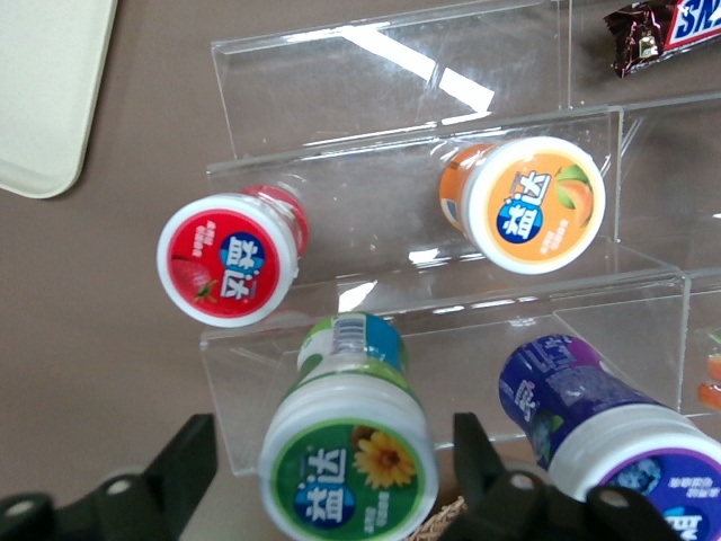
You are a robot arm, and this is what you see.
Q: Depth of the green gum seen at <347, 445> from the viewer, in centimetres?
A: 12.5
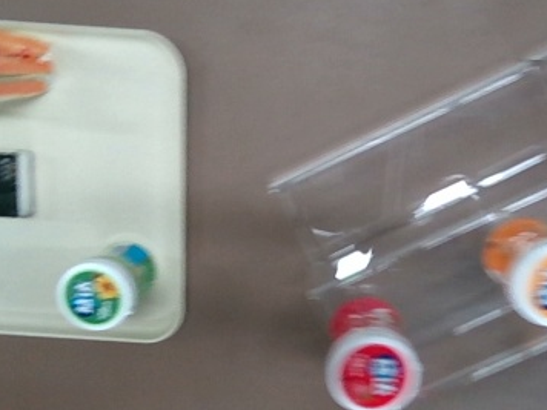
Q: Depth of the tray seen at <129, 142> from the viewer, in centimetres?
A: 52.2
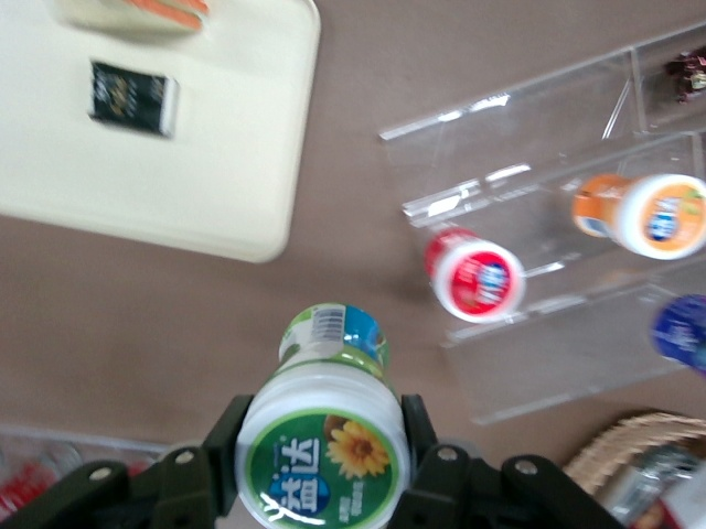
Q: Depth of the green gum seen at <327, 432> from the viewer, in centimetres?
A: 12.4
